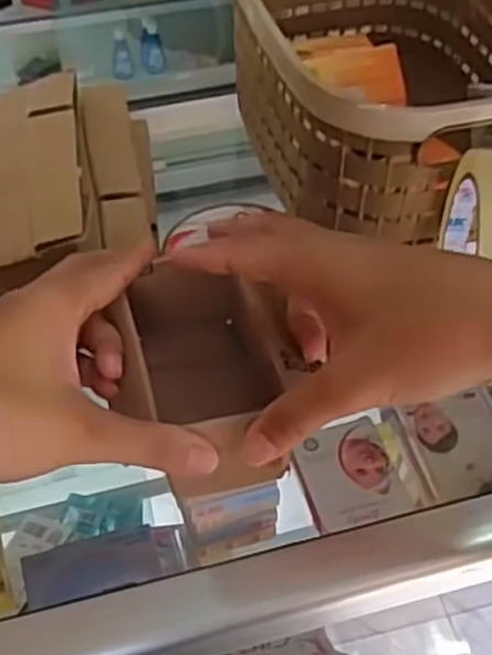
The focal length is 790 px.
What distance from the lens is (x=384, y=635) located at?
1245mm

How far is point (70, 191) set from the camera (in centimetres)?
41.1

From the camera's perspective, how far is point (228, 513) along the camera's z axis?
538 mm

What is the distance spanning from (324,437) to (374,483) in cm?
5.6

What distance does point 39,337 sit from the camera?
11.66 inches

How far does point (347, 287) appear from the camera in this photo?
10.96 inches

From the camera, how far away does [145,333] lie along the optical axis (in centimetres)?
40.9

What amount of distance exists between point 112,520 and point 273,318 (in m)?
0.522

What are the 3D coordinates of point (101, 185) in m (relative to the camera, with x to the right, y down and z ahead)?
(-0.077, -0.072, 0.443)

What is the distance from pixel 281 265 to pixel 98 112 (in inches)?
8.96

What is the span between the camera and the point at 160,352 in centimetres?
41.1

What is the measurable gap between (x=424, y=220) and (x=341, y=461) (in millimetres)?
235

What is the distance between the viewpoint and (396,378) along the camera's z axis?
269 millimetres

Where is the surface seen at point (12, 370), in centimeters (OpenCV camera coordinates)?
(-8.4, 1.7, 28.7)

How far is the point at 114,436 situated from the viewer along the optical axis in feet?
0.955

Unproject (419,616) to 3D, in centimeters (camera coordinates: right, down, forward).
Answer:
(29.2, 48.5, 126.3)

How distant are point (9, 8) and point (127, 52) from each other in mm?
261
